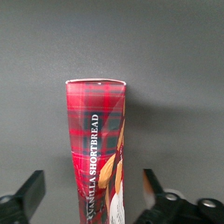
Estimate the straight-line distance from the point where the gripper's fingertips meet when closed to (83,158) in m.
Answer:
0.051

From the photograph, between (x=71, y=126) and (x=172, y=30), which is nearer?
(x=71, y=126)

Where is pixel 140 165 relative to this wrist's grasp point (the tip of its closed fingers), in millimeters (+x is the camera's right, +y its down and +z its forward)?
(54, 15, 71)

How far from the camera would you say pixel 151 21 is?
211mm

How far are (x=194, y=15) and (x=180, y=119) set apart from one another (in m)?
0.121

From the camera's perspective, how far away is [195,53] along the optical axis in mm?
215

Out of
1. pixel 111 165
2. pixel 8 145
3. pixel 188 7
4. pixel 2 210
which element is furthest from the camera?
pixel 8 145

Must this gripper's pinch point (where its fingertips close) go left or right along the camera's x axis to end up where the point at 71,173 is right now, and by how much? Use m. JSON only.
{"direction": "left", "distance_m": 0.036}

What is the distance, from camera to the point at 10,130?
0.747 feet

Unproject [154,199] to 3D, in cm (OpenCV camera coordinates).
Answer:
(2.7, 5.5, 11.4)

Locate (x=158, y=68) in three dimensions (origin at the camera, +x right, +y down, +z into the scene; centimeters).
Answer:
(5.6, -5.1, 21.7)

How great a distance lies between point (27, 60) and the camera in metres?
0.216

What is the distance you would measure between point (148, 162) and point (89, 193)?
12.8 cm

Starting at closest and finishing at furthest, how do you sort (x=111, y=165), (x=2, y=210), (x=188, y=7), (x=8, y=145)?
(x=2, y=210)
(x=111, y=165)
(x=188, y=7)
(x=8, y=145)

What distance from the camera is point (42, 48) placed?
21.5cm

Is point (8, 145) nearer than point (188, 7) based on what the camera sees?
No

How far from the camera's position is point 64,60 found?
21.6cm

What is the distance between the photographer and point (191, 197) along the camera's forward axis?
0.238 m

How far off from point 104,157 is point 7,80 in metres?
0.174

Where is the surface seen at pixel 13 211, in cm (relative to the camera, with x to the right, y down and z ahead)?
(-5.0, 5.0, 8.8)

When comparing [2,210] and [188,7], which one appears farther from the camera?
[188,7]

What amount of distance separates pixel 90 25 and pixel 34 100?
113 mm

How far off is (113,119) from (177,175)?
16.2 centimetres

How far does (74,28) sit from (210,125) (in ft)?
0.661

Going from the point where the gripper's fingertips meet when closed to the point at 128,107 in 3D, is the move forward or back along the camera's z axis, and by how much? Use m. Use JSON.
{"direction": "forward", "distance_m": 0.061}

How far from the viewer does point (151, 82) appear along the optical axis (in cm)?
21.9

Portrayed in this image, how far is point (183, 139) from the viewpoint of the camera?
0.749 feet
